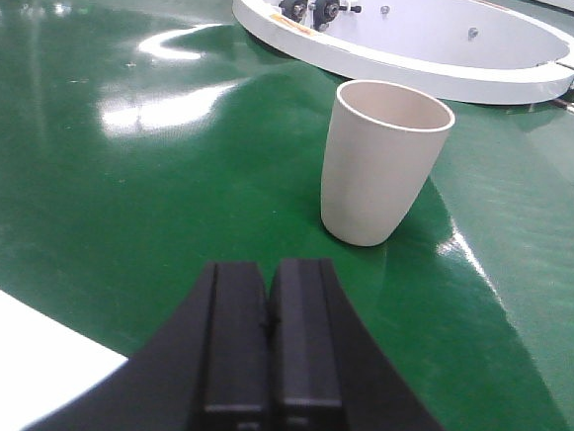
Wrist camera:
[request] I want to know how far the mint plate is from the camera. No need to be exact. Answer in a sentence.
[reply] I can't tell, because I don't see any mint plate.
[request] What is the maximum extent of the tapered cream plastic cup? No need to be exact. Tell me briefly.
[reply] 119 millimeters or so.
